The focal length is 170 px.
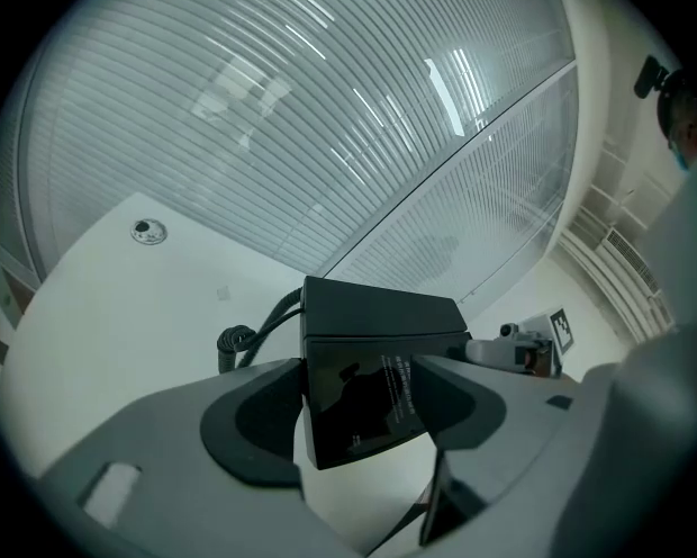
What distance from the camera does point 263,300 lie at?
306mm

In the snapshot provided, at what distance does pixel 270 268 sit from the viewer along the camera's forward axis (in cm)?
37.8

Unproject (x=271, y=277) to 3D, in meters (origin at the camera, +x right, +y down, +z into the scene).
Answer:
(-0.173, -0.004, 0.362)

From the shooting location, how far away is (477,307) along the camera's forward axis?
1515 millimetres

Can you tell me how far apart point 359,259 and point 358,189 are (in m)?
0.223

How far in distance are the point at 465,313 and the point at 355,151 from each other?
174.1 cm

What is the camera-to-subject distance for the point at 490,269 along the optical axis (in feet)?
3.217

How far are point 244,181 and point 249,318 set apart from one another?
0.904 ft

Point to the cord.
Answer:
(232, 341)

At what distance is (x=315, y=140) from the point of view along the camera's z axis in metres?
0.282

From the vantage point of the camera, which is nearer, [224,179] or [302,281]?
[224,179]

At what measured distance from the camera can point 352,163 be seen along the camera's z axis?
0.340 m

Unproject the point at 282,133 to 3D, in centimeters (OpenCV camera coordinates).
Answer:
(-12.8, -27.8, 25.4)

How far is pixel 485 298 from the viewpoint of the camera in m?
1.426

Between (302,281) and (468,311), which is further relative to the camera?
(468,311)

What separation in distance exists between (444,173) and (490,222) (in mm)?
475

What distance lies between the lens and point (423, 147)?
346mm

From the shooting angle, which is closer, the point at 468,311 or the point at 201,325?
the point at 201,325
